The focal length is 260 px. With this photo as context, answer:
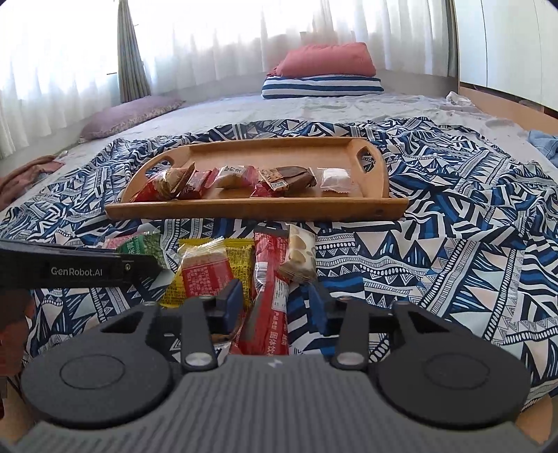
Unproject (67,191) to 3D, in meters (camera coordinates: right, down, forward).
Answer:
(-0.462, -0.069, 0.436)

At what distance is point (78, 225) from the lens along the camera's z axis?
315 mm

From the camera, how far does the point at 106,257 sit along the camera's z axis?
13.3 centimetres

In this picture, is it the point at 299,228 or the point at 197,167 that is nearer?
the point at 299,228

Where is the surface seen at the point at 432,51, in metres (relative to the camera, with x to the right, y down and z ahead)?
(1.030, -1.125, 1.204)

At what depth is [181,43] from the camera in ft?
4.683

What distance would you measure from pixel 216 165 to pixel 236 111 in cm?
65.7

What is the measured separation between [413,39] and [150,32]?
183.7cm

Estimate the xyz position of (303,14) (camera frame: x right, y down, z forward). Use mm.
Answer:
(178, -1330, 1268)

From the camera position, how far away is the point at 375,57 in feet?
4.374

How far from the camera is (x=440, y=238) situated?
0.679 ft

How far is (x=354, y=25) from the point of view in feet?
4.110

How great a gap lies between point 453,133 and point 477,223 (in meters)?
0.456

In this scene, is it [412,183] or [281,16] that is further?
[281,16]

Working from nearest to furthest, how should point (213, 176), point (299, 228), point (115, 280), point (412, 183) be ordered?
point (115, 280), point (299, 228), point (412, 183), point (213, 176)

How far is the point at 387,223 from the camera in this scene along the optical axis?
23.9 cm

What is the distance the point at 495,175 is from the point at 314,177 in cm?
33.9

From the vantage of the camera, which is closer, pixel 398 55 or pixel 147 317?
pixel 147 317

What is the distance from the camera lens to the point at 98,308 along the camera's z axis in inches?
7.14

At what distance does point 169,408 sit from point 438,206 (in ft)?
1.045

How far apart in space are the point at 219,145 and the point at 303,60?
1.039 meters

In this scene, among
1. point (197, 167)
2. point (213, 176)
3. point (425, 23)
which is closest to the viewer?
point (213, 176)

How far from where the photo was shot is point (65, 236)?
286 mm
